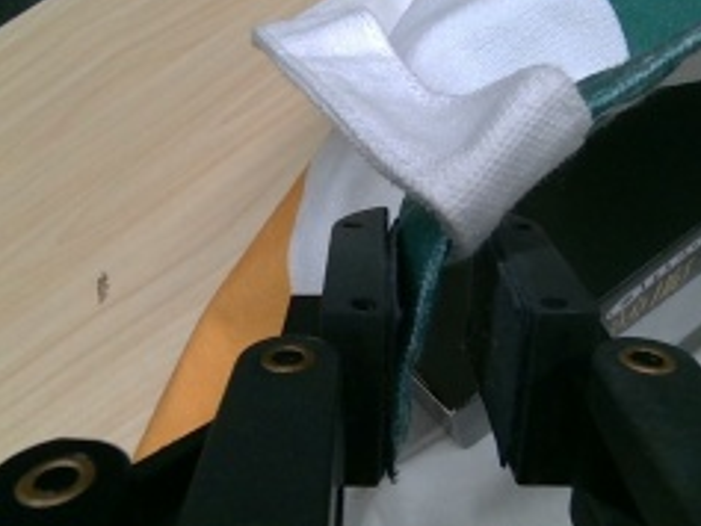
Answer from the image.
depth of the spot at x=291, y=353
(in cm)
7.7 centimetres

Camera-to-spot at x=557, y=361 range? (in cm)
8.0 centimetres

How far off is the spot at x=548, y=181 from whoever took this picture? (in cm)
20.6 centimetres

What is the distance between the camera and the spot at x=554, y=415? (in cm)
8.3 centimetres

